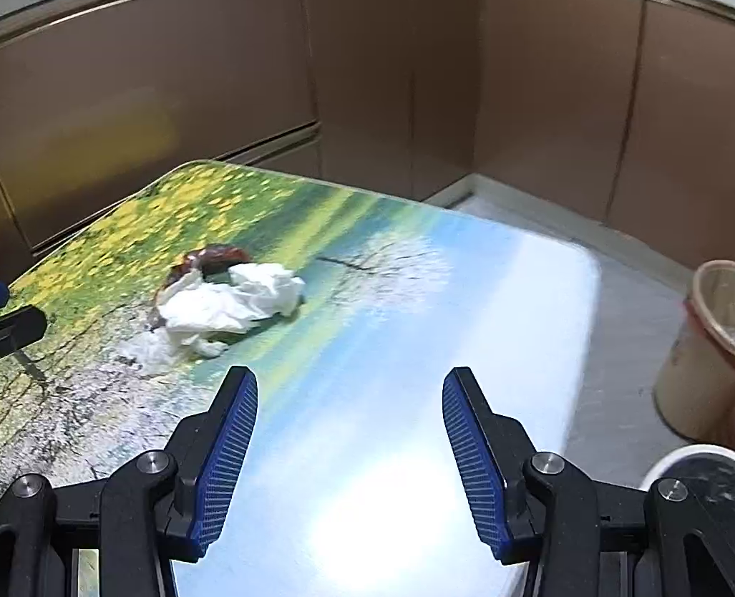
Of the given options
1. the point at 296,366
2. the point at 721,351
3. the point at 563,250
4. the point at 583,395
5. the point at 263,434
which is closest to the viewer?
the point at 263,434

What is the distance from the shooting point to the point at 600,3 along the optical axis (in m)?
0.764

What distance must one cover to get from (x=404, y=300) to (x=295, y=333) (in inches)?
3.79

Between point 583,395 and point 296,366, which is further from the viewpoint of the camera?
point 583,395

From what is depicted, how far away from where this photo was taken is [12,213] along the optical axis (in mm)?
473

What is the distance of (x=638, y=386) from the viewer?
818 millimetres

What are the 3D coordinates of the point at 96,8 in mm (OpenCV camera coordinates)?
(-366, -386, 418)

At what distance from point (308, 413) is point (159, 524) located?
9.32 inches

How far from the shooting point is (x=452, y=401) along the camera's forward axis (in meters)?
0.117

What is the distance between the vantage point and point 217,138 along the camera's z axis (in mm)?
677

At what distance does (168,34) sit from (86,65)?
133mm

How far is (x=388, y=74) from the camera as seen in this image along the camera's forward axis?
34.82 inches

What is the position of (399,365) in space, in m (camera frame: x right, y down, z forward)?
(0.024, 0.050, 0.328)

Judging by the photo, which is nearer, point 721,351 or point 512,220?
point 721,351

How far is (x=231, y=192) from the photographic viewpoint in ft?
1.760

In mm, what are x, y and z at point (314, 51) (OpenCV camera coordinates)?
(-95, -454, 721)

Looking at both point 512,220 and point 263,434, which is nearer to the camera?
point 263,434

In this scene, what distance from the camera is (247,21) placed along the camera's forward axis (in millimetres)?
596

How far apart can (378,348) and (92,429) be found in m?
0.234

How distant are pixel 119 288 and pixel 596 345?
0.938 meters

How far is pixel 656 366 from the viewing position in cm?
84.9

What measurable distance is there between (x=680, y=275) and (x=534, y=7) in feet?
2.650

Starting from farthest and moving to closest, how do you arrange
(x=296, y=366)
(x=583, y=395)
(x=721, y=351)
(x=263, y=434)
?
(x=583, y=395), (x=721, y=351), (x=296, y=366), (x=263, y=434)
